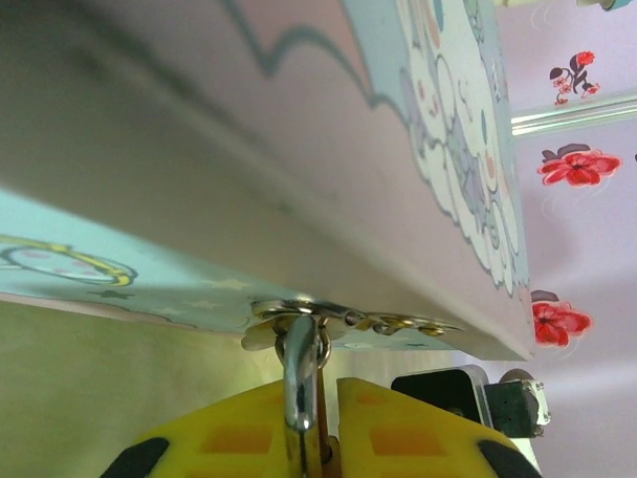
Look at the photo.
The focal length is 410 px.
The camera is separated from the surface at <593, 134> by 708 millimetres.
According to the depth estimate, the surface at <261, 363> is 154 millimetres from the camera.
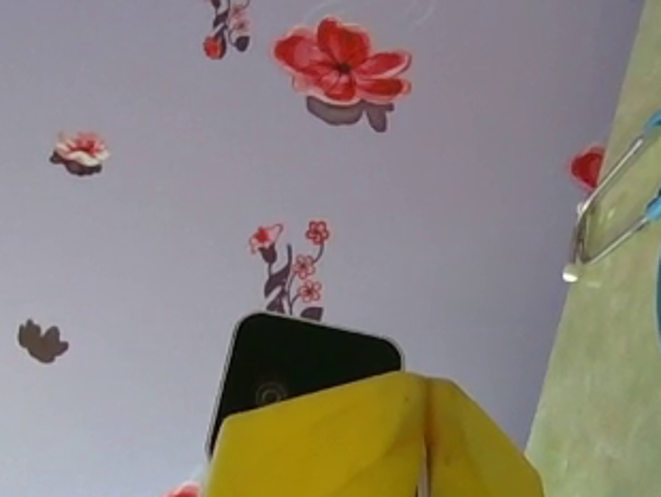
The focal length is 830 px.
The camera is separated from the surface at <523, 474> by 111 millimetres.
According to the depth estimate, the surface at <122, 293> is 722 millimetres from the camera.
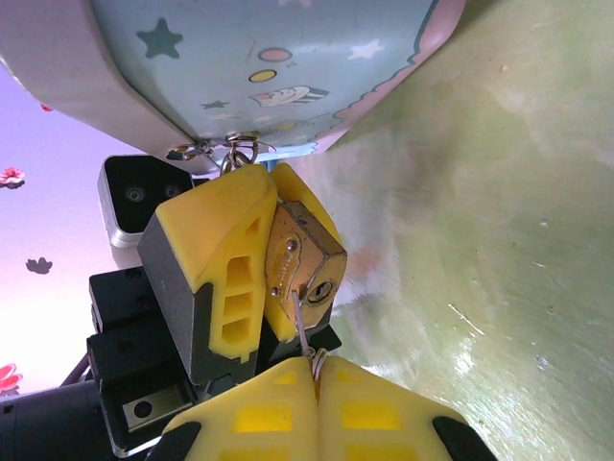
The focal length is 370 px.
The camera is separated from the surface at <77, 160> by 667 millimetres.
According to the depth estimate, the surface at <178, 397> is 141 millimetres from the camera.
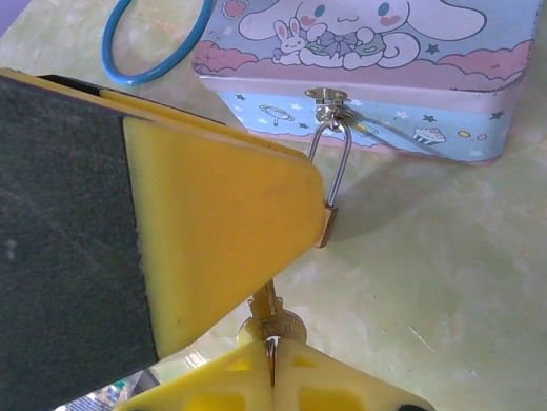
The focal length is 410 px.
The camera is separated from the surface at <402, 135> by 228 millimetres.
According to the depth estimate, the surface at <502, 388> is 194 millimetres from the camera.
